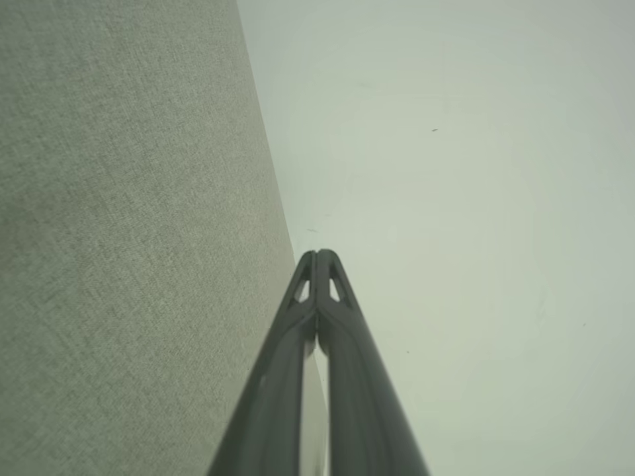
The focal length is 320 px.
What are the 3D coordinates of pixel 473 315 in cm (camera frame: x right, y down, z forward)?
(31.2, 15.5, 63.2)

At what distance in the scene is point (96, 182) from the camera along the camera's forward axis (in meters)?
0.161

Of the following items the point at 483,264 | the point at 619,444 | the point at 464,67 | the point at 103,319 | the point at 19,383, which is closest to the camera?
the point at 19,383

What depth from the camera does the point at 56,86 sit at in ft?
0.474

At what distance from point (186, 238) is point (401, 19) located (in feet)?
1.517

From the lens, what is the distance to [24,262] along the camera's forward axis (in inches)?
4.89

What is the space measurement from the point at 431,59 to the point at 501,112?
0.436 feet

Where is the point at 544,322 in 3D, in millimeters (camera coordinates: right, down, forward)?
(449, 168, 620)

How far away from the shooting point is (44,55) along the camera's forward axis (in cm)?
14.0

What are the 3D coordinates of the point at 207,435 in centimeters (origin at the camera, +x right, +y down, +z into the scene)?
(-8.5, 15.2, 23.6)

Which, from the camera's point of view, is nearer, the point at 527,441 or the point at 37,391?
the point at 37,391

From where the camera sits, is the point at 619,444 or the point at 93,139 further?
the point at 619,444

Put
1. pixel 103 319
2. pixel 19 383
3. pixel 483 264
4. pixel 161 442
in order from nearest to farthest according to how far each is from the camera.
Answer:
pixel 19 383 < pixel 103 319 < pixel 161 442 < pixel 483 264

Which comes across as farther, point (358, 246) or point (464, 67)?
point (358, 246)

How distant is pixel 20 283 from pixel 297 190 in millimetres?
496

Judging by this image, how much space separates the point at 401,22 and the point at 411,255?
37.3 cm

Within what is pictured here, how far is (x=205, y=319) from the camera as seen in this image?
0.246m

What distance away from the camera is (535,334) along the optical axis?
63.3 cm

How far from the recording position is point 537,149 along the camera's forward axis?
0.497 m

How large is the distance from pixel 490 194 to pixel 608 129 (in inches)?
7.12

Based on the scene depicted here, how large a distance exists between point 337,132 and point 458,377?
582mm

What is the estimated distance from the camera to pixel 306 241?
0.634 m

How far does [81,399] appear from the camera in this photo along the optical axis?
143 mm
